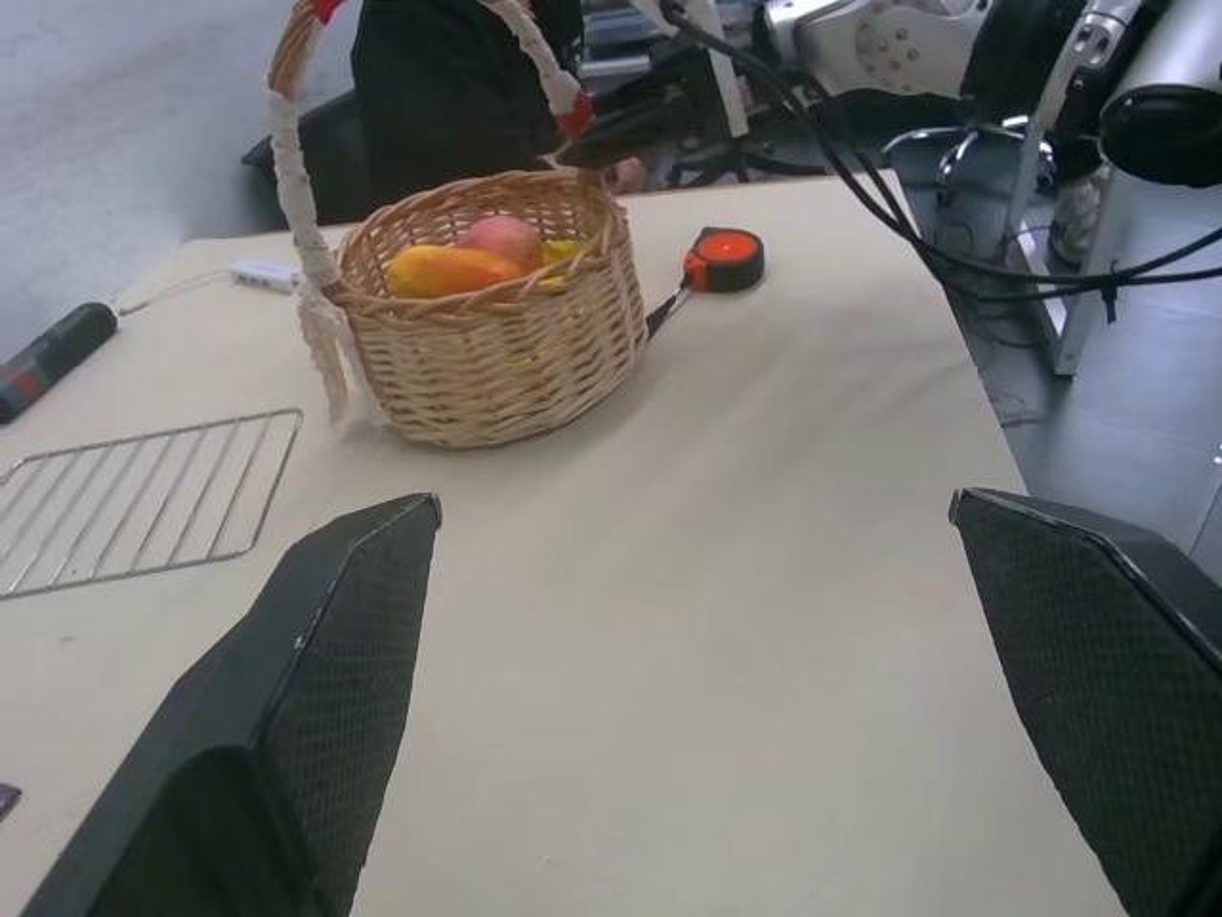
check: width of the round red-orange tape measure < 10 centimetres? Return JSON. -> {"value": true}
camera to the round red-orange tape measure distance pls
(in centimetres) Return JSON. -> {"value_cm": 58.1}
